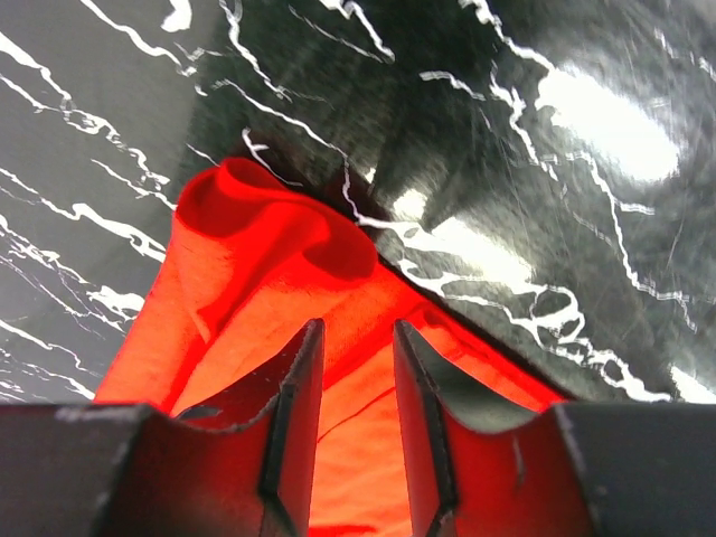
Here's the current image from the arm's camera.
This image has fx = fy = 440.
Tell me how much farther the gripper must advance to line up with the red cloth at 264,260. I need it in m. Approximately 0.025 meters.
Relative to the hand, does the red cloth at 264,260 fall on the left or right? The red cloth at 264,260? left.
